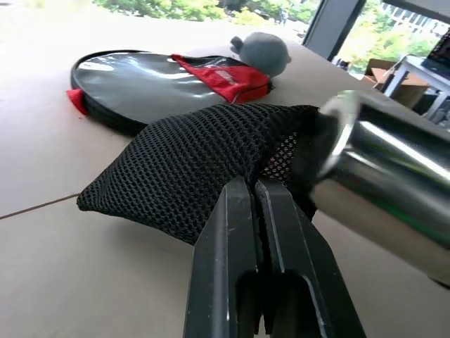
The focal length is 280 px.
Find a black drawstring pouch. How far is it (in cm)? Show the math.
Position in the image: (190, 165)
Edges: (121, 216), (294, 105)
Apparent size = √((294 − 121)² + (216 − 105)²) = 206 px
Actual size ≈ 10.2 cm
Depth = focal length × actual size ÷ apparent size = 280 × 10.2 ÷ 206 = 13.9 cm
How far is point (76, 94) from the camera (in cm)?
27.6
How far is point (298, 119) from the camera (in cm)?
11.4
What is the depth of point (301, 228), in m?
0.07
